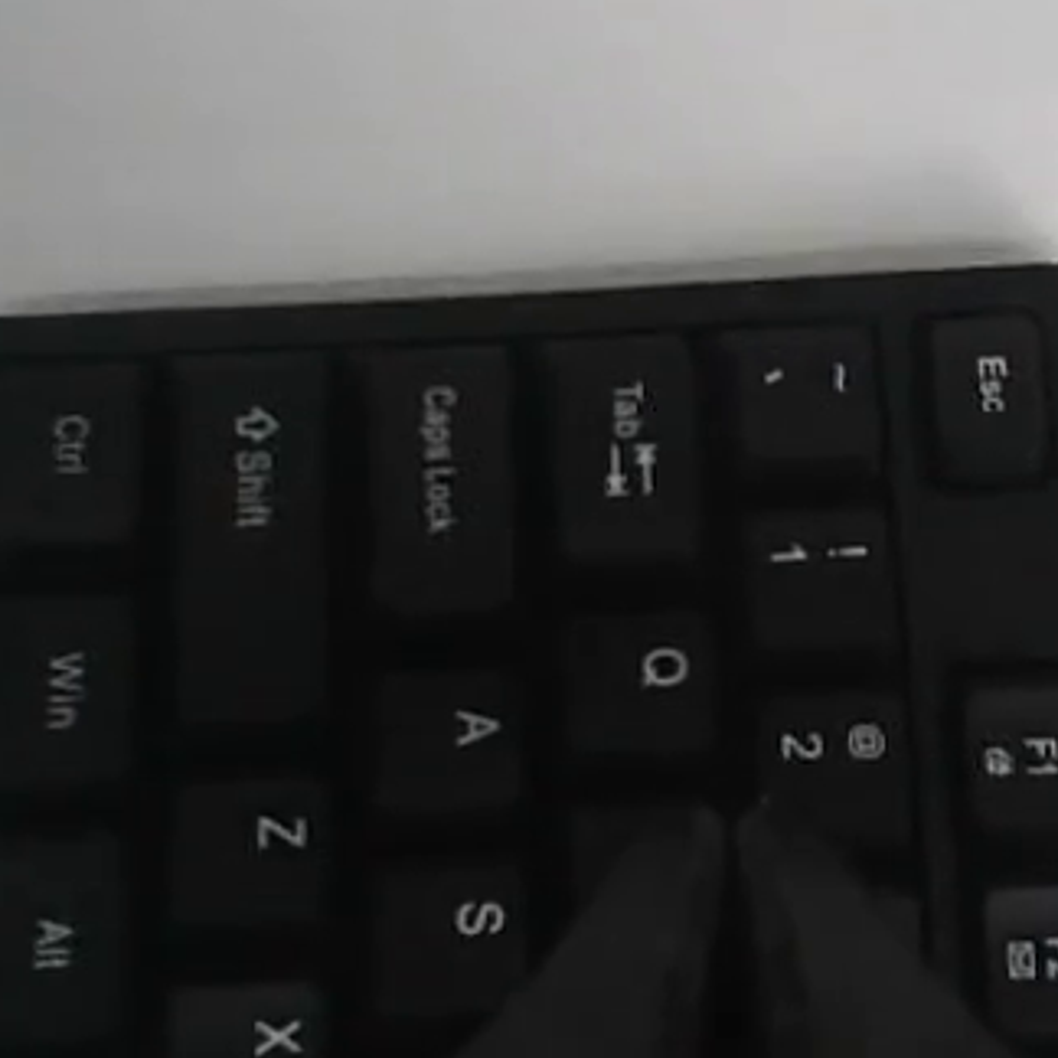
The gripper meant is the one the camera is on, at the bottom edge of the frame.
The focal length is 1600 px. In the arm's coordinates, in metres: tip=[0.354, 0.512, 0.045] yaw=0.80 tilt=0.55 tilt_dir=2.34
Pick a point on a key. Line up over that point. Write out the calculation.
Key: at (246, 605)
Where the gripper would land: (700, 966)
Gap right in the picture ≈ -0.046 m
Gap up in the picture ≈ 0.035 m
Picture right, in the arm's axes = (cos(yaw), sin(yaw)) = (cos(0.80), sin(0.80)) = (0.697, 0.717)
Picture up, in the arm's axes = (-sin(yaw), cos(yaw)) = (-0.717, 0.697)
Move = gap right · picture right + gap up · picture up = -0.046 · (0.697, 0.717) + 0.035 · (-0.717, 0.697) = (-0.057, -0.009) m
Target = tip + move = (0.354, 0.512) + (-0.057, -0.009) = (0.297, 0.503) m
Distance to move = √((-0.057)² + (-0.009)²) = 0.058 m
Lined up already (within 0.02 m)? 0.058 ≥ 0.02, so no
